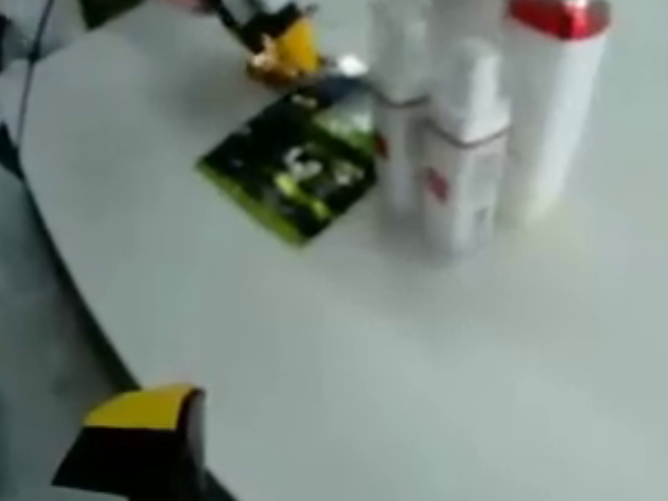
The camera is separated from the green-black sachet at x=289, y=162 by 297 mm.
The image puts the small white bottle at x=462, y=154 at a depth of 181 mm.
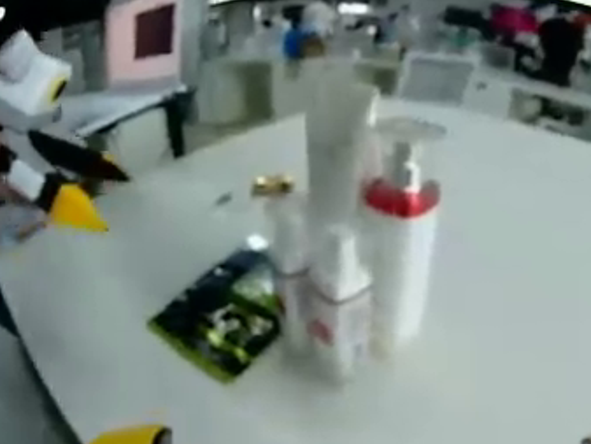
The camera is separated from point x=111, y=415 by 226 mm.
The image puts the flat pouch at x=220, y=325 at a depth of 299 mm.
